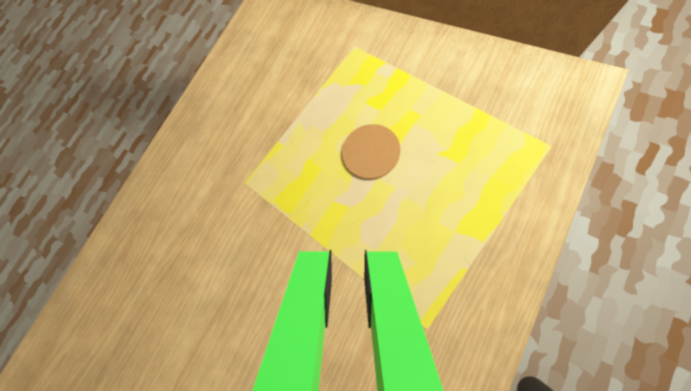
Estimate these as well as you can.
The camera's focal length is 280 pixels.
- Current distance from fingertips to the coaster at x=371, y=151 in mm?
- Around 315 mm, I'd say.
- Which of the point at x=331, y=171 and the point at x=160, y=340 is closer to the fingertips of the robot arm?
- It's the point at x=331, y=171.
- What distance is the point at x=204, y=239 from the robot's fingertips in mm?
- The gap is 386 mm.
